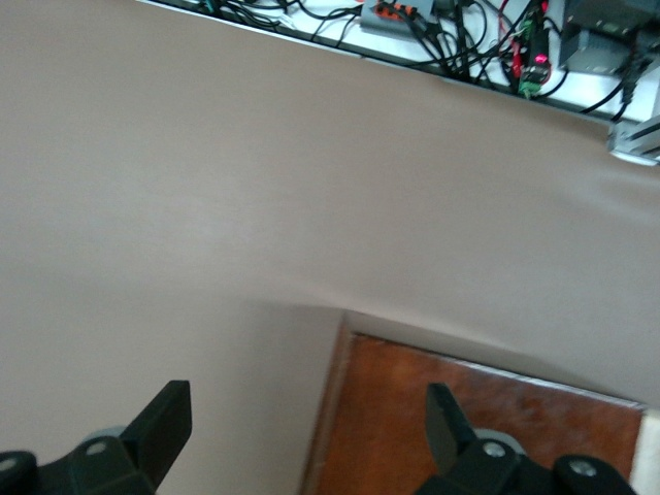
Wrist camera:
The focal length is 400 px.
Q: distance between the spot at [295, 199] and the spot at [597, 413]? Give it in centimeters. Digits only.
41.3

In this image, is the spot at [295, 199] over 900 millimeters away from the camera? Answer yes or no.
No.

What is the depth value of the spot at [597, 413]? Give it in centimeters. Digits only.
33.7

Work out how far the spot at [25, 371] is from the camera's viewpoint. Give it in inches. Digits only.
21.3

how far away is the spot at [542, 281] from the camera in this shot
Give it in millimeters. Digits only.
556

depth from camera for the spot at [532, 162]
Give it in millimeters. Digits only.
566

